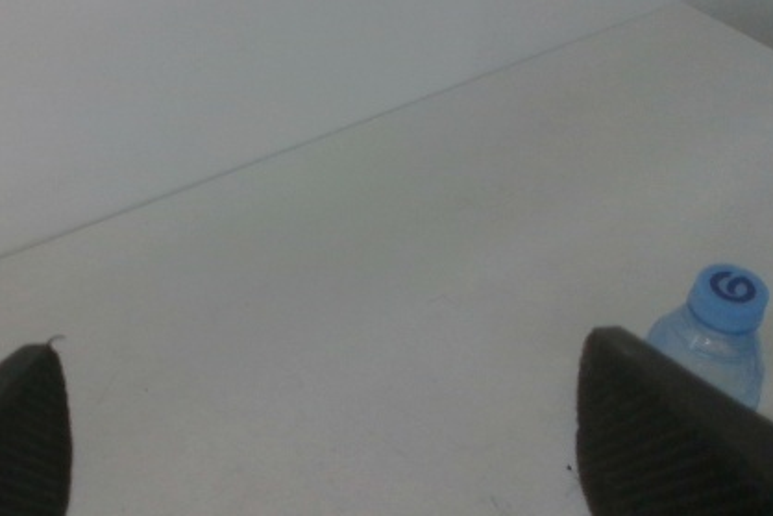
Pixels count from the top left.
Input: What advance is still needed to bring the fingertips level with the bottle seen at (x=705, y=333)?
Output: ~279 mm
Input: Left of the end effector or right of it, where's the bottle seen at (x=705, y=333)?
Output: Right
